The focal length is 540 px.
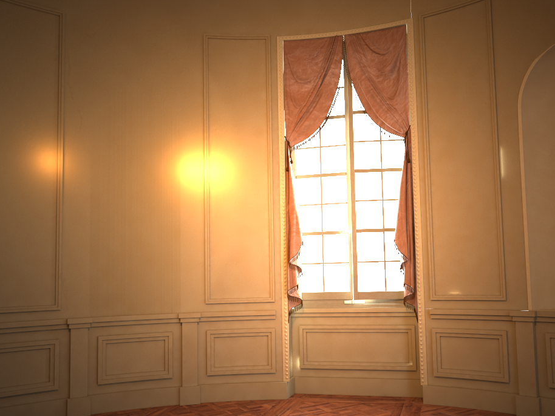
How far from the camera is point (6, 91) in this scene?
5006mm

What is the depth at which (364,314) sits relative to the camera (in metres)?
5.45

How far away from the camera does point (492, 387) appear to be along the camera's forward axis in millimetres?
4597

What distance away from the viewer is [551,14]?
14.8 feet

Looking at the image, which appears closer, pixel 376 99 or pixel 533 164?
pixel 533 164

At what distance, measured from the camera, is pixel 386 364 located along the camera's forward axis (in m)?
5.33

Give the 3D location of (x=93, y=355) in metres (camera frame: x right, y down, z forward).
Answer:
(-1.72, 1.38, 5.10)

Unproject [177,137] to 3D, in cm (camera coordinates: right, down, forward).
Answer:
(-102, -72, 562)

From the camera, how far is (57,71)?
528 cm

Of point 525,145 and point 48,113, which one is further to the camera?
point 48,113

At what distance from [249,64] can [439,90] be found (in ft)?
6.56

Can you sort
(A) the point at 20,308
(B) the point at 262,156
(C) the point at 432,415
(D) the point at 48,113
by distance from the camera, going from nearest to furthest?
(C) the point at 432,415 → (A) the point at 20,308 → (D) the point at 48,113 → (B) the point at 262,156

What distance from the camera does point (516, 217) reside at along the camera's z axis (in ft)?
15.1

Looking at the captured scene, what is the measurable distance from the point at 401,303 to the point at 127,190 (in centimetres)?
296

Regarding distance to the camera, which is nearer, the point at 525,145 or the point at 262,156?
the point at 525,145

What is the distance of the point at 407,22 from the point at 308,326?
10.7 ft

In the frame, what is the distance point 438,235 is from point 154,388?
311 cm

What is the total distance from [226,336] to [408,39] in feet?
11.4

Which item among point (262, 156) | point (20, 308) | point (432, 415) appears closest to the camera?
point (432, 415)

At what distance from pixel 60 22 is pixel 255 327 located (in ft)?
11.4

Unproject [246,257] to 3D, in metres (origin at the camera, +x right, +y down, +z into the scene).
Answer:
(-0.31, 0.51, 5.54)

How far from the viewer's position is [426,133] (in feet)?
17.0

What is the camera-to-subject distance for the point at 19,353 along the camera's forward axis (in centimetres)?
480
